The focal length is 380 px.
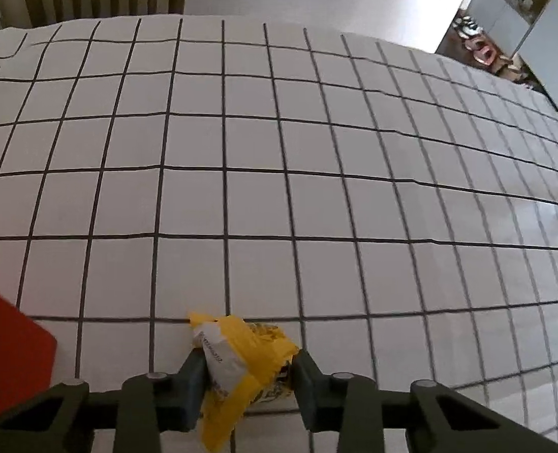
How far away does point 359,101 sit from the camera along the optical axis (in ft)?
0.916

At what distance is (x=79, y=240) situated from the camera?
0.590 ft

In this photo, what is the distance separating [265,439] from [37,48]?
0.331m

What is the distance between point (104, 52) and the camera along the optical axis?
0.257 metres

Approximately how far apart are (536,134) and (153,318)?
0.408m

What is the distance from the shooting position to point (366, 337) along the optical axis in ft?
0.612

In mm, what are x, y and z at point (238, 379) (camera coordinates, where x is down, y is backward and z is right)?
(52, -122, -14)

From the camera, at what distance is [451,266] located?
22.1 centimetres

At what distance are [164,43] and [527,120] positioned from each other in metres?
0.372

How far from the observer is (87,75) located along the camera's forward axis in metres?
0.241

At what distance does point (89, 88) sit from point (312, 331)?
221mm

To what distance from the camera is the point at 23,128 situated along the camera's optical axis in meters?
0.208

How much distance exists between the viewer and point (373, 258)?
21.1 cm

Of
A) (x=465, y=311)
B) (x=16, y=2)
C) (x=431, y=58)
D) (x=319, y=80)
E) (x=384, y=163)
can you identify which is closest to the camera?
(x=465, y=311)

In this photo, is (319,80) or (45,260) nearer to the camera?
(45,260)

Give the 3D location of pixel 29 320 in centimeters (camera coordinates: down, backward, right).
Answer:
(3.5, -12.1, -9.7)

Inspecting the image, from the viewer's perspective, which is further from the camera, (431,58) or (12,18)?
(12,18)

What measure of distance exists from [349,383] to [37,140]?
22.9cm

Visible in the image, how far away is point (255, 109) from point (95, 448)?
0.728 feet

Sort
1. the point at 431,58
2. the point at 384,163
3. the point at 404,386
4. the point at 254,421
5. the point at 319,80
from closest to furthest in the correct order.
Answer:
the point at 254,421, the point at 404,386, the point at 384,163, the point at 319,80, the point at 431,58

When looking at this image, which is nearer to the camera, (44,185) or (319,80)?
(44,185)

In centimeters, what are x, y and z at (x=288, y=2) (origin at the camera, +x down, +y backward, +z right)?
(-59.8, -88.7, 3.5)

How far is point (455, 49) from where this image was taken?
2010 millimetres
